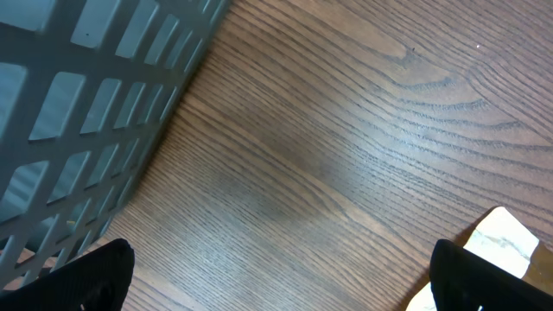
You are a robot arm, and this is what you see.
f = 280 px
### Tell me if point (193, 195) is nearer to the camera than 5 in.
No

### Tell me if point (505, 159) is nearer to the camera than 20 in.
Yes

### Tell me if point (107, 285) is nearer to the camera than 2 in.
No

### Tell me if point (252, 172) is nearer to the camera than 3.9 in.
No

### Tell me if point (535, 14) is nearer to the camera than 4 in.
No

